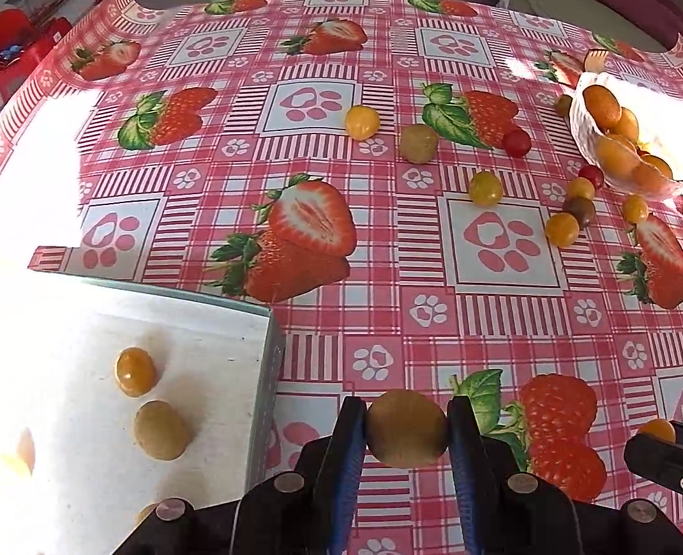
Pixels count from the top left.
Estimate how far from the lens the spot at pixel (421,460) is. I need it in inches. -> 4.1
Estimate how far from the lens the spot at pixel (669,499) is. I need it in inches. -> 5.3
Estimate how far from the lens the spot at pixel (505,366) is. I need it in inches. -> 7.2
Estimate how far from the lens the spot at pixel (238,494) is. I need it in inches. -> 6.1
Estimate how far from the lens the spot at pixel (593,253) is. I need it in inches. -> 8.5
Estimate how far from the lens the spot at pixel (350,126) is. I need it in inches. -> 9.9
